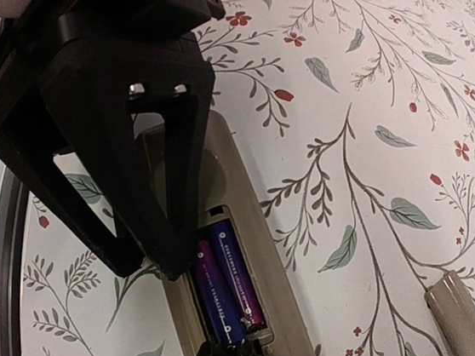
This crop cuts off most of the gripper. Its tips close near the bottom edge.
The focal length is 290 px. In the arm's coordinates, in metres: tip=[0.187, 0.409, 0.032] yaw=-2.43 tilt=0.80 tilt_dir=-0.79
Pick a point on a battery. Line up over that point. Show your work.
Battery: pixel (212, 289)
Where the gripper would land: (225, 351)
Error right in the picture: about -0.005 m
Error up in the picture: about 0.024 m
Picture right, in the arm's axes = (cos(yaw), sin(yaw)) = (cos(-2.43), sin(-2.43)) = (-0.757, -0.653)
Picture up, in the arm's axes = (-sin(yaw), cos(yaw)) = (0.653, -0.757)
Move = error right * picture right + error up * picture up = -0.005 * (-0.757, -0.653) + 0.024 * (0.653, -0.757) = (0.019, -0.015) m
New position = tip + move = (0.187, 0.409) + (0.019, -0.015) = (0.206, 0.394) m
Distance to move = sqrt(0.019^2 + (-0.015)^2) = 0.024 m
Lined up already (within 0.02 m)? 0.024 >= 0.02, so no
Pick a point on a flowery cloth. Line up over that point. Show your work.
Flowery cloth: pixel (355, 102)
Where the gripper would land: (225, 351)
Error right in the picture: about 0.079 m
Error up in the picture: about 0.124 m
Picture right, in the arm's axes = (cos(yaw), sin(yaw)) = (cos(-2.43), sin(-2.43)) = (-0.757, -0.653)
Picture up, in the arm's axes = (-sin(yaw), cos(yaw)) = (0.653, -0.757)
Move = error right * picture right + error up * picture up = 0.079 * (-0.757, -0.653) + 0.124 * (0.653, -0.757) = (0.021, -0.145) m
New position = tip + move = (0.187, 0.409) + (0.021, -0.145) = (0.208, 0.264) m
Distance to move = sqrt(0.021^2 + (-0.145)^2) = 0.147 m
Lined up already (within 0.02 m)? 0.147 >= 0.02, so no
